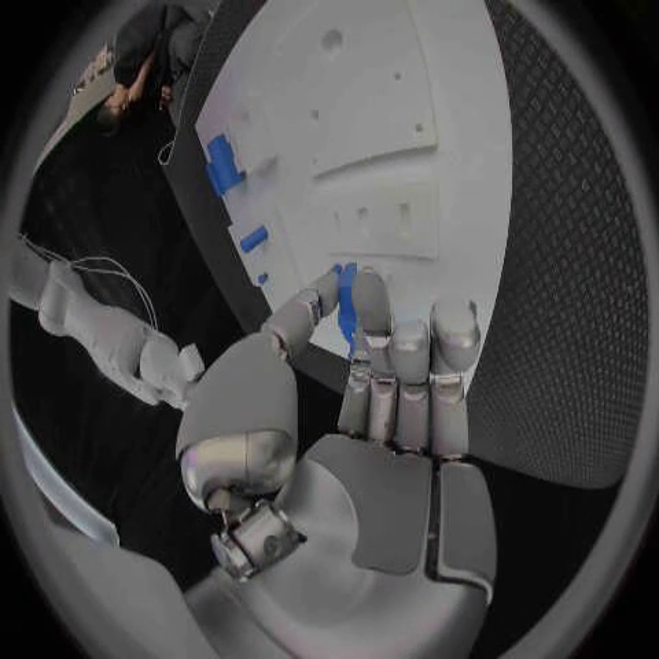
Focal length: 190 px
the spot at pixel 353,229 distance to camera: 0.149 m
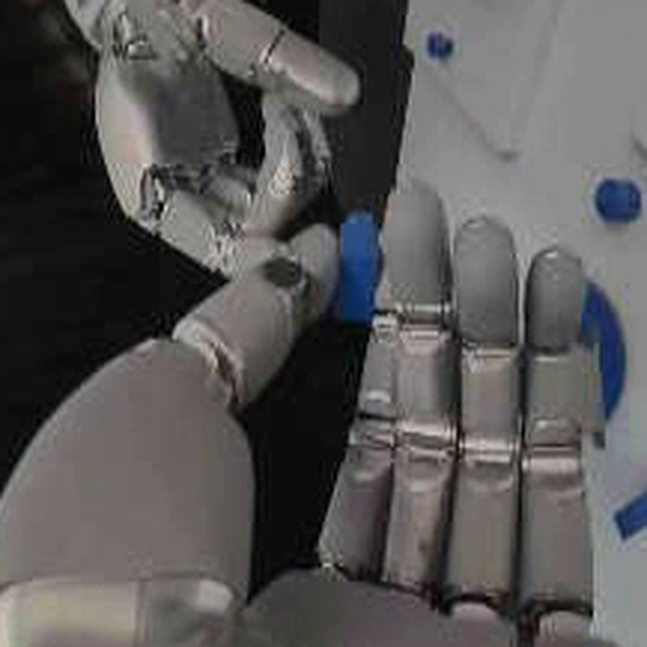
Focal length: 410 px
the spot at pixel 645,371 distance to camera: 0.135 m
